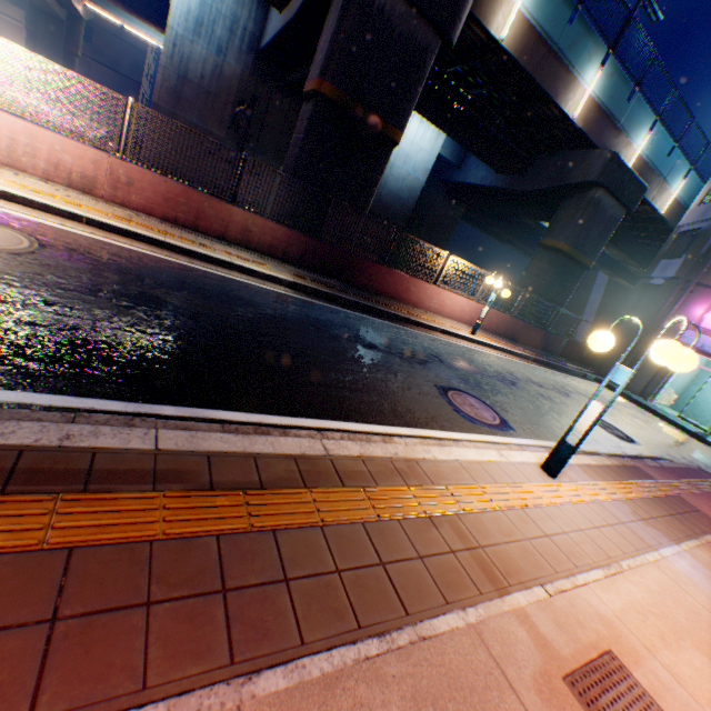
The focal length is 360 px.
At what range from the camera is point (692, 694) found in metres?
2.47

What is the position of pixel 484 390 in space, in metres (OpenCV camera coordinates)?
(2.94, 0.79, 8.06)

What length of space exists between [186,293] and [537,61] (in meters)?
15.8

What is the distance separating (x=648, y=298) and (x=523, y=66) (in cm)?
1376

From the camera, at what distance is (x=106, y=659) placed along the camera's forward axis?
1424 mm

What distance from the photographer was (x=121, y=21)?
85.0 feet

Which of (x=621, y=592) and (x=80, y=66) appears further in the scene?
(x=80, y=66)

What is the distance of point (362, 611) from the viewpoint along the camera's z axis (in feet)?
6.68

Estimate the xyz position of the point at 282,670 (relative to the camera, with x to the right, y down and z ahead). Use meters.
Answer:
(-0.33, 1.44, 1.63)

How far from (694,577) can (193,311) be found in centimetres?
709

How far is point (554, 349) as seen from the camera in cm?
1894

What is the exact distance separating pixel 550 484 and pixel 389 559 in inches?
121

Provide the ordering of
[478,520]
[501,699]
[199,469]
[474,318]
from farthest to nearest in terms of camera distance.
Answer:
[474,318] > [478,520] > [199,469] > [501,699]

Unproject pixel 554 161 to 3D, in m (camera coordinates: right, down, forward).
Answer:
(10.18, -9.90, 18.16)

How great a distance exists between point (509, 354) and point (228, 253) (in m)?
10.9

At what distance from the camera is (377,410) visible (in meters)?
4.91

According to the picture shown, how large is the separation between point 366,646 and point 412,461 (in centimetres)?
194

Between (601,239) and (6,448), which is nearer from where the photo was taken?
(6,448)

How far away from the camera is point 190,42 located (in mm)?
15688

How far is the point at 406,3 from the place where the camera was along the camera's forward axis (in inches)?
401

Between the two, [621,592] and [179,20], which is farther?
[179,20]

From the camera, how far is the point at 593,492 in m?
4.86

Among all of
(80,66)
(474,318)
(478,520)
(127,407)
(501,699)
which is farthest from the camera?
(80,66)
